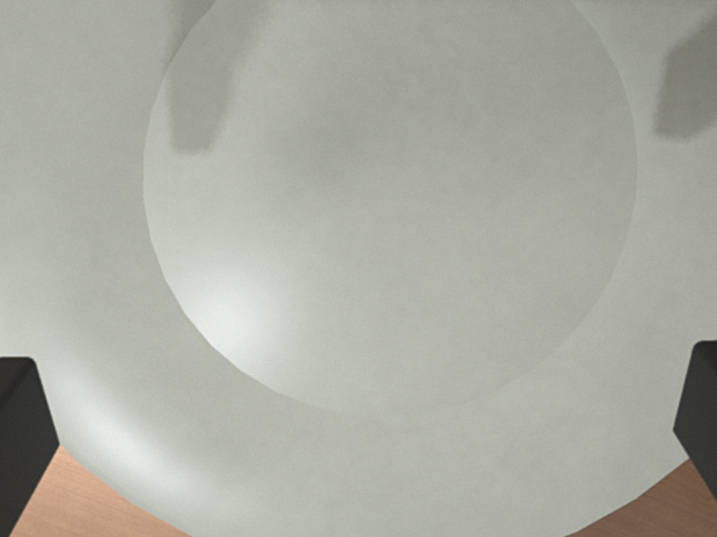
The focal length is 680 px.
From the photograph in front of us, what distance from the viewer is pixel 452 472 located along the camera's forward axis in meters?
0.212

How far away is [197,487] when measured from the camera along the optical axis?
0.207 m

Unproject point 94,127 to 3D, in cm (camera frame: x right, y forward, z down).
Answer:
(-6.9, 17.8, -3.7)

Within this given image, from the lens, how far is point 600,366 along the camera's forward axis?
0.671 feet

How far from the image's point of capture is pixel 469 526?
21.4cm

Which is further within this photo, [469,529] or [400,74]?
[469,529]

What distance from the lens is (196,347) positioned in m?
0.201

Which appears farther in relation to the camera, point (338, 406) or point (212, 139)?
point (338, 406)

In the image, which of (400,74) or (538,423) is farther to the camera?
(538,423)

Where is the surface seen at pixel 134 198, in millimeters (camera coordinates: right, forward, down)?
(-62, 188, -19)

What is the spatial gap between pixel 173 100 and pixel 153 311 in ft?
0.198

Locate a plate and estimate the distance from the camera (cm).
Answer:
(361, 249), 19.5 cm

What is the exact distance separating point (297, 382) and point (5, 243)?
0.296ft

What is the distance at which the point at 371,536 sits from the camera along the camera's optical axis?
8.44 inches

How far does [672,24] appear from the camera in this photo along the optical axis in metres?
0.174

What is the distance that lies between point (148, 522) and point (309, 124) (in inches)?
5.61

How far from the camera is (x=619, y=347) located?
0.203 metres

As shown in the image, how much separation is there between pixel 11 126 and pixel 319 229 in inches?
3.30
